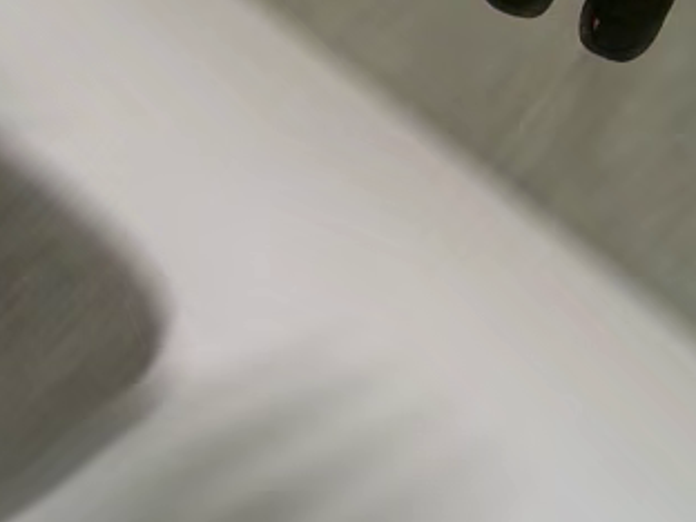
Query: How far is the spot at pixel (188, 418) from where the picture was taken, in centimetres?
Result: 32 centimetres
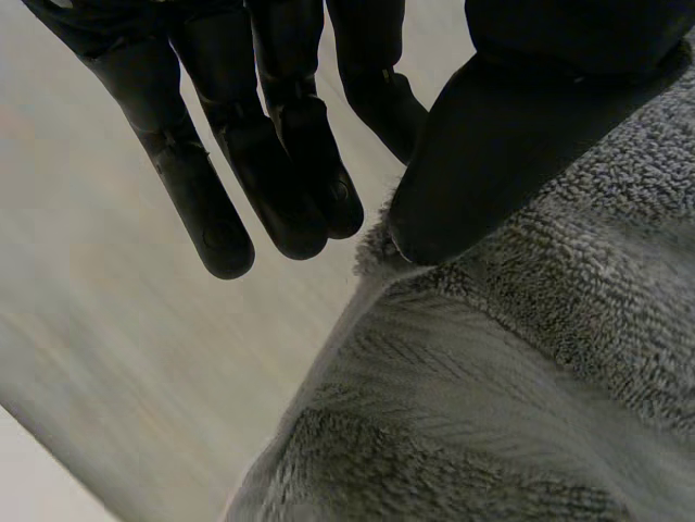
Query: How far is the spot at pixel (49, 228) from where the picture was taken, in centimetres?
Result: 51 centimetres
